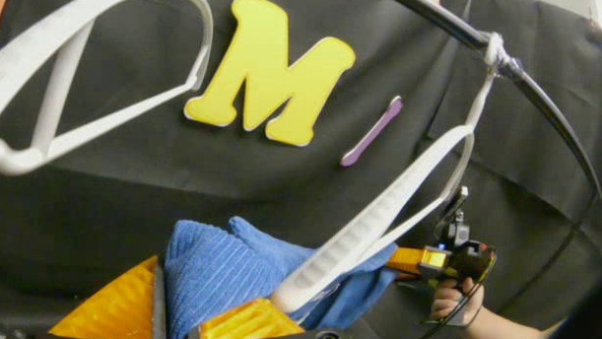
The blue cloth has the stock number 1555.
### Which one is less deep in the scene, the surface at column 87, row 76 or the surface at column 253, row 73?
I'd say the surface at column 87, row 76.

### What's the camera depth reading for the blue cloth @ column 220, row 268?
About 0.114m from the camera.

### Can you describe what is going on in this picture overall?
A ribbed blue cloth is bunched up near orange gripper fingers, with white plastic hanger-like frames in the foreground. Behind them is a dark backdrop with a yellow letter M and a thin purple piece on it. At the right, a person's hand is holding a dark device with an orange part.

### What's the range from the camera to the surface at column 220, row 66?
Estimated at 0.492m.

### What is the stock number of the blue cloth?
The blue cloth's stock number is 1555.

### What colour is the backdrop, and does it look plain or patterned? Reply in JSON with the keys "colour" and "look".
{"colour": "black", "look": "plain"}

### camera to the surface at column 107, row 53 distance pls
It's about 0.369m away.

